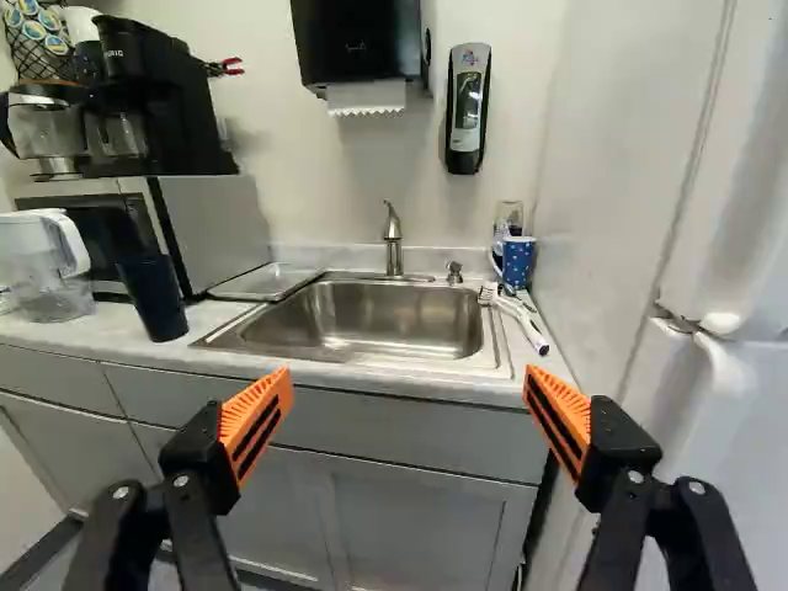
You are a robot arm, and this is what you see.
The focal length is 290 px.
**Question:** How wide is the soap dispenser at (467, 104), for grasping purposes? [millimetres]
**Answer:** 105 millimetres

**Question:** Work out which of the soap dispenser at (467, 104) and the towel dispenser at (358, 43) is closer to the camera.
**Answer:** the towel dispenser

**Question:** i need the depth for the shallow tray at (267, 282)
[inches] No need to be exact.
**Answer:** 38 inches

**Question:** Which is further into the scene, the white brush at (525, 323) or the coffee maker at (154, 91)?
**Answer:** the coffee maker

